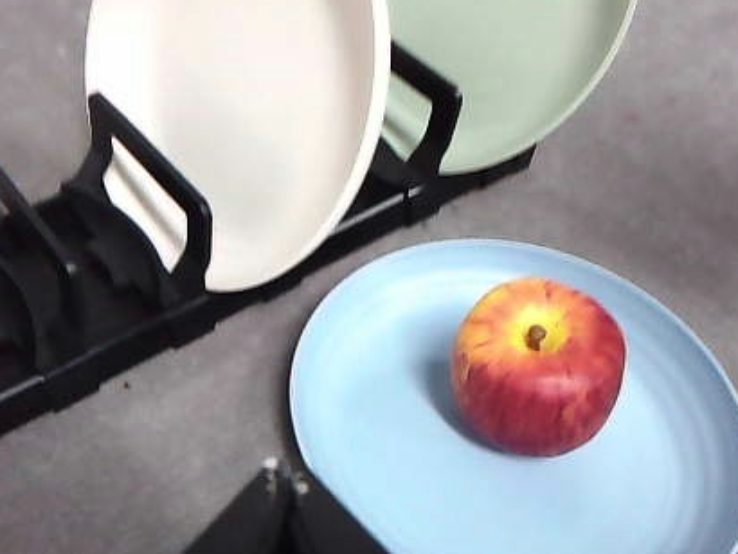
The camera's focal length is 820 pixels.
If this photo were printed across a two-page spread, which page would the blue plate at 602,536 be on, left or right?
Answer:
right
Would someone who claims the apple lies left of the image centre be mistaken?
Answer:
yes
